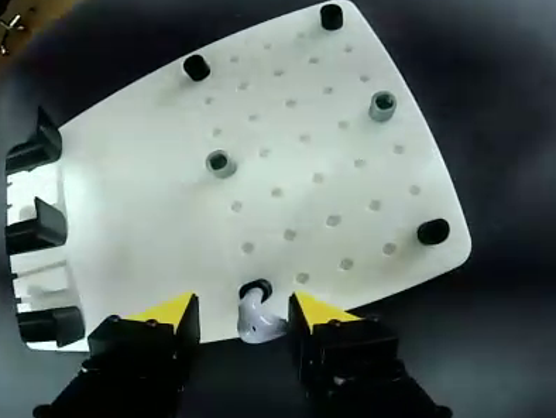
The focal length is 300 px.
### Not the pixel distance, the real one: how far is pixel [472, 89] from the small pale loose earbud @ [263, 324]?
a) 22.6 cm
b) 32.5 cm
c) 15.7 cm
c)

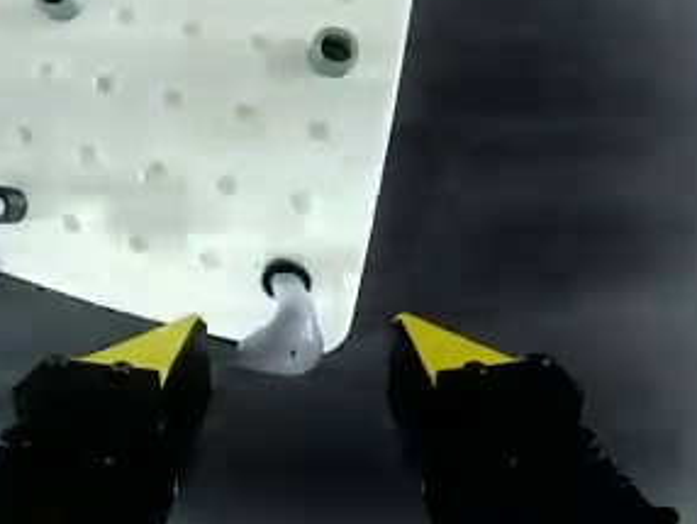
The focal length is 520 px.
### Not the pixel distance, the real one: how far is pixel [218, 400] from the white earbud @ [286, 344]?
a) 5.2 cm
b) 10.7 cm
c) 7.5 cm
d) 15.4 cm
a)

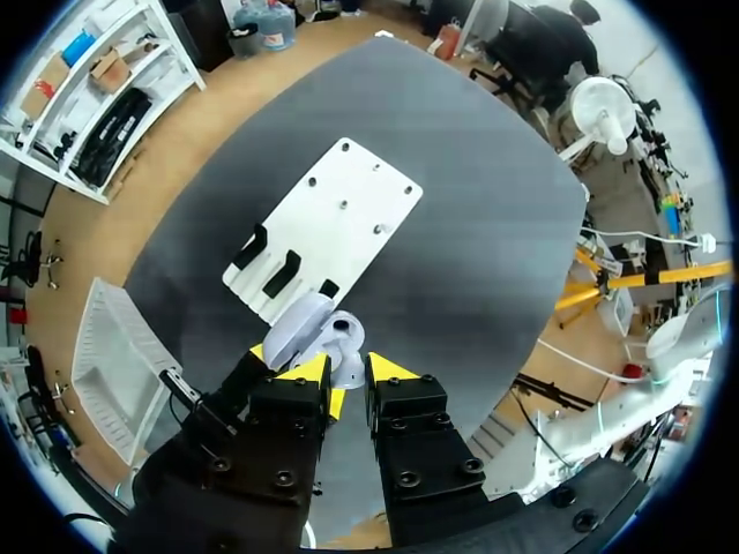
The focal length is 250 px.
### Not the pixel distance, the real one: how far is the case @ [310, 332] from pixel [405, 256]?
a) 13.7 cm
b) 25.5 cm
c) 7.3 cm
b)

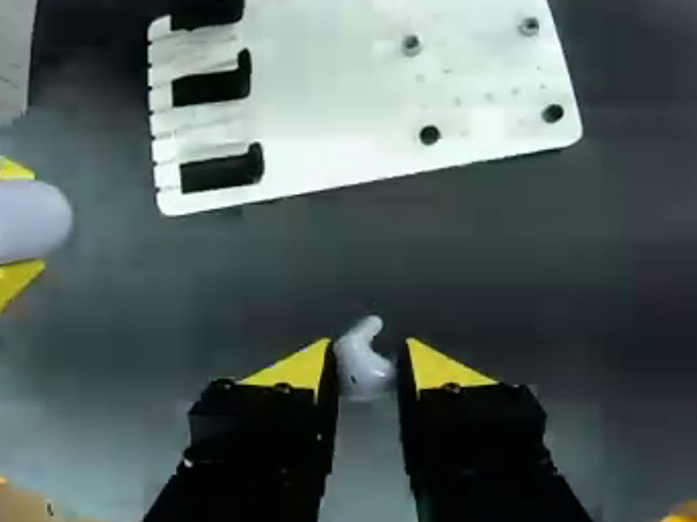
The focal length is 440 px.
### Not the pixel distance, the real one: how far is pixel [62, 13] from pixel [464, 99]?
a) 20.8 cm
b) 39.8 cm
b)

